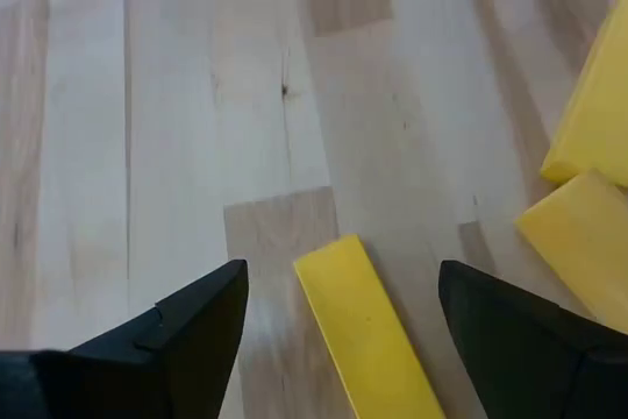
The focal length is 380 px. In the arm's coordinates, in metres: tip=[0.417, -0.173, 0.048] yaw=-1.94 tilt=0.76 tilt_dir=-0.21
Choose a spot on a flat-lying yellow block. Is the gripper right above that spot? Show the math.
Flat-lying yellow block: at (614, 106)
Spot straight below the gripper: (350, 290)
Offset right in the picture ≈ 0.096 m
Offset up in the picture ≈ 0.060 m
Picture right, in the arm's axes = (cos(yaw), sin(yaw)) = (cos(-1.94), sin(-1.94)) = (-0.361, -0.933)
Picture up, in the arm's axes = (-sin(yaw), cos(yaw)) = (0.933, -0.361)
Move = offset right × picture right + offset up × picture up = 0.096 × (-0.361, -0.933) + 0.060 × (0.933, -0.361) = (0.021, -0.111) m
New position = tip + move = (0.417, -0.173) + (0.021, -0.111) = (0.438, -0.284) m
Length of the move = √(0.021² + (-0.111)²) = 0.113 m
Lined up (within 0.02 m)? 0.113 ≥ 0.02, so no
